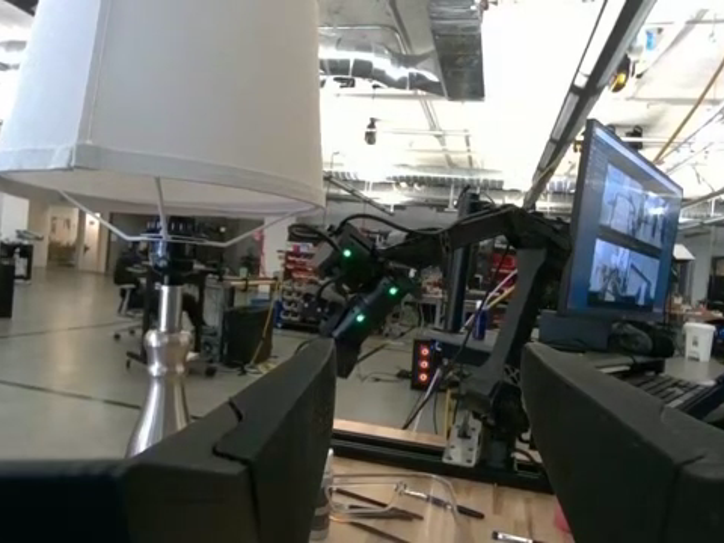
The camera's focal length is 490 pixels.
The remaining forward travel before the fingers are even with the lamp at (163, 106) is 26.6 cm.
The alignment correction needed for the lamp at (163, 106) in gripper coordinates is 16.8 cm left and 5.1 cm up.
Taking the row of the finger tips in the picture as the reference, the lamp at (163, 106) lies above it.
